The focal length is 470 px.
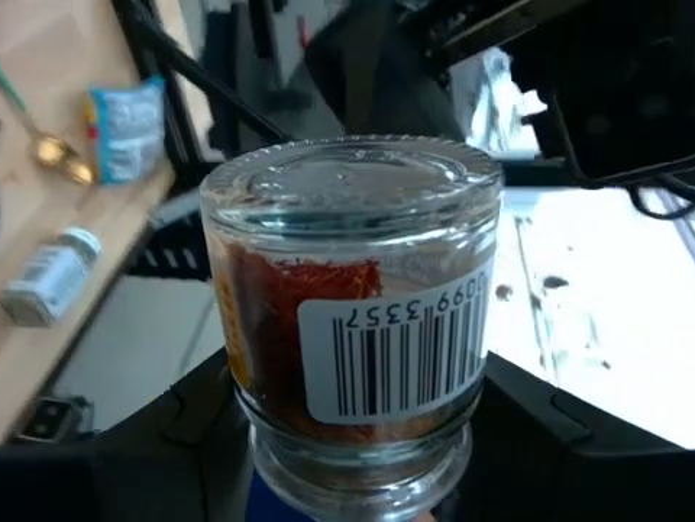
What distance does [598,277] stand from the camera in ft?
8.91

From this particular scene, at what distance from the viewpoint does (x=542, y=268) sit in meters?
2.85

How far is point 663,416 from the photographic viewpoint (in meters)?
2.20

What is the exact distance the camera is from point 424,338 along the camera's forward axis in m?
0.06

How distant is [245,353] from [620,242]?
10.386 ft

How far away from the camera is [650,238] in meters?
2.78

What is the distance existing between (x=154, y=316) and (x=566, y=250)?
7.714 ft

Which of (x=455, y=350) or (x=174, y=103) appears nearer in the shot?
(x=455, y=350)

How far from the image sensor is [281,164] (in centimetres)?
7.7

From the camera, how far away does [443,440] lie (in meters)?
0.07

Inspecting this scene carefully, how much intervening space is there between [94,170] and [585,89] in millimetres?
531

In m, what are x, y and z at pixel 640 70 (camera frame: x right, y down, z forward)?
(0.102, -0.066, 0.172)

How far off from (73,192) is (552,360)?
248.9 cm

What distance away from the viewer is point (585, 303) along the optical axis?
264.7 centimetres

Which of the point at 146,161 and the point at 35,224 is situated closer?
the point at 35,224

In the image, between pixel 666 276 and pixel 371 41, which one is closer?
pixel 371 41

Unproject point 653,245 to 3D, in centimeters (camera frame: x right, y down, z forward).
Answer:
(169.2, -8.4, 274.2)
